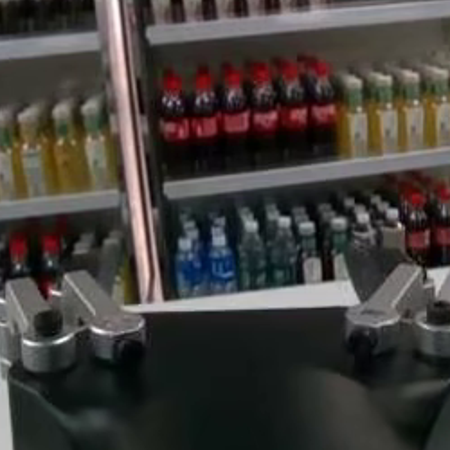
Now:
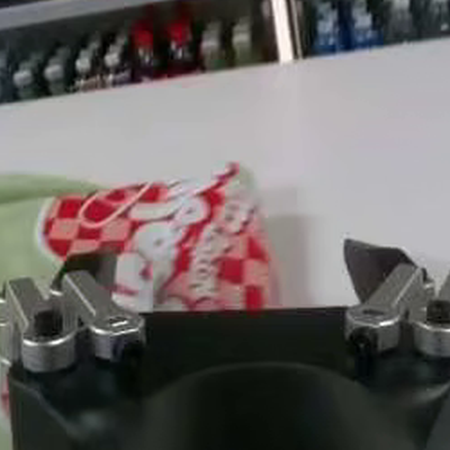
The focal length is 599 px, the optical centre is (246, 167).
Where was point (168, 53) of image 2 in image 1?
[40, 260]
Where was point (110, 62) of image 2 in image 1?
out of view
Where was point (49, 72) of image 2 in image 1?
out of view
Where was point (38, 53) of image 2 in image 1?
out of view
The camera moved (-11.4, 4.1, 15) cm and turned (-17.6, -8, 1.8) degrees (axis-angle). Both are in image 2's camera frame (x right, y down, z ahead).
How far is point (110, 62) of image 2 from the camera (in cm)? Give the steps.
In image 1: out of view, so can't triangulate
Estimated depth ≈ 130.8 cm
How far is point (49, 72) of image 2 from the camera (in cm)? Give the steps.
In image 1: out of view, so can't triangulate
Estimated depth ≈ 132.2 cm
